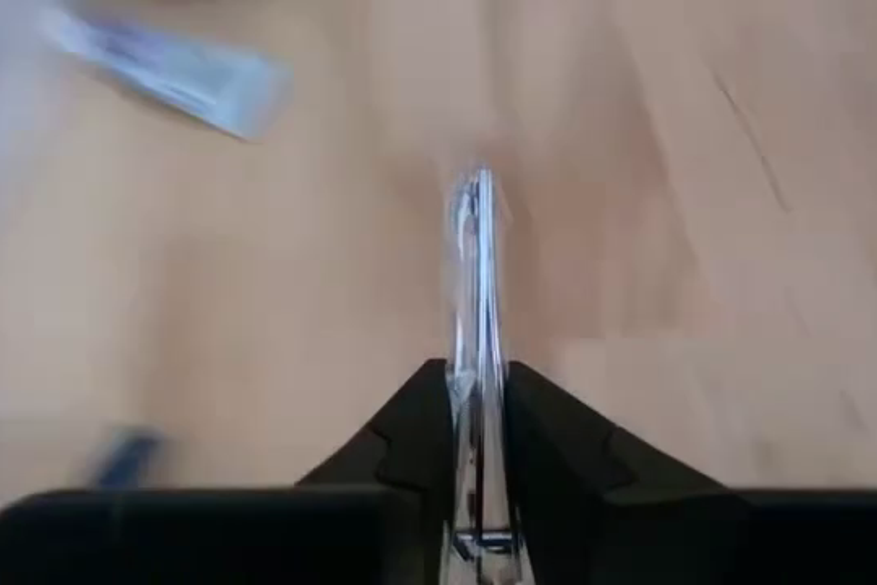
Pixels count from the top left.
Operator: Current distance from fingertips to the white toothpaste tube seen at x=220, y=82? (Unit: inches) Digits only.
Robot: 6.9
